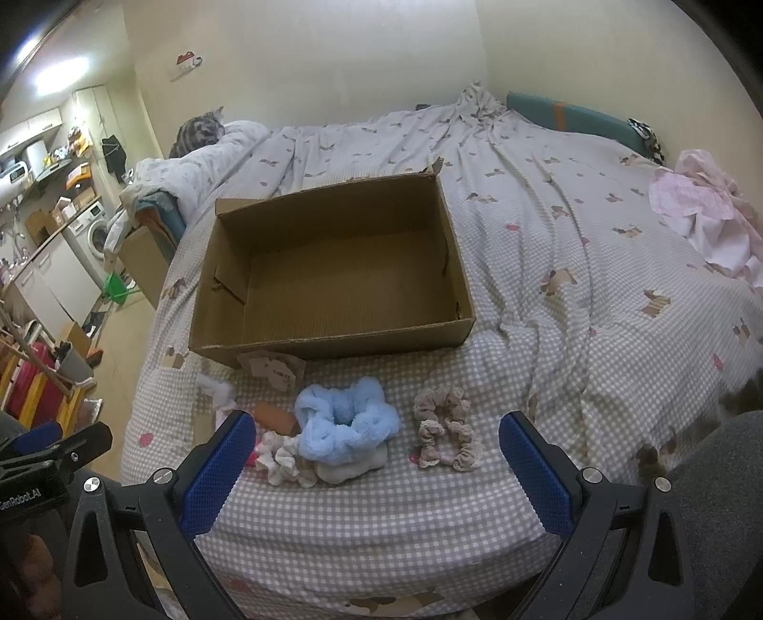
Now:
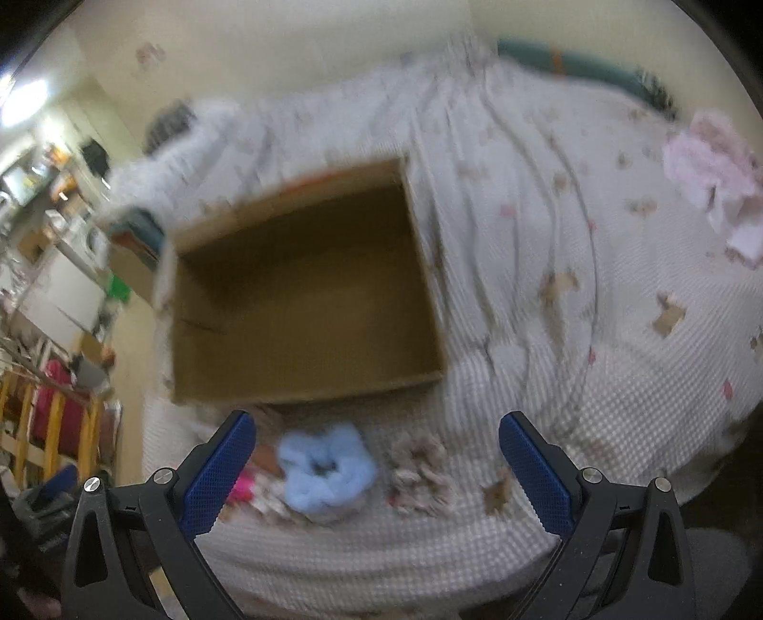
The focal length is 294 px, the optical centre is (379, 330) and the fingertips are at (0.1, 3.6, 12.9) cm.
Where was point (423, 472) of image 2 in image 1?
[447, 425]
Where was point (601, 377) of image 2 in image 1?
[603, 345]
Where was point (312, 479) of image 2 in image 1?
[333, 425]
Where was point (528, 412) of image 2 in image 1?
[541, 373]
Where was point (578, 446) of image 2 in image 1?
[591, 401]
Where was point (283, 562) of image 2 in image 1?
[285, 530]
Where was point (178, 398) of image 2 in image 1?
[194, 344]
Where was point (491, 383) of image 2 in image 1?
[507, 349]
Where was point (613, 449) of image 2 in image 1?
[623, 402]
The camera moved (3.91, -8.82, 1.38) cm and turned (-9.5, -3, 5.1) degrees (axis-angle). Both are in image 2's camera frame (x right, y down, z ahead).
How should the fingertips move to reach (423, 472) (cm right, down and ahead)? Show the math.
Match in image 1: (447, 425)
Lens distortion: too large to triangulate
Depth ≈ 23.4 cm
Right of the camera ≈ 3.8 cm
Down from the camera ≈ 12.4 cm
Offset = (right, down, depth) - fingertips = (3.8, 12.4, 23.4) - (0.1, 3.6, 12.9) = (3.7, 8.8, 10.5) cm
Would the fingertips close on that exact spot? no
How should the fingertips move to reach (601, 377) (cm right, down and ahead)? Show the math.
Match in image 1: (603, 345)
Lens distortion: too large to triangulate
Depth ≈ 21.3 cm
Right of the camera ≈ 20.6 cm
Down from the camera ≈ 4.3 cm
Offset = (right, down, depth) - fingertips = (20.6, 4.3, 21.3) - (0.1, 3.6, 12.9) = (20.5, 0.7, 8.4) cm
Would the fingertips close on that exact spot? no
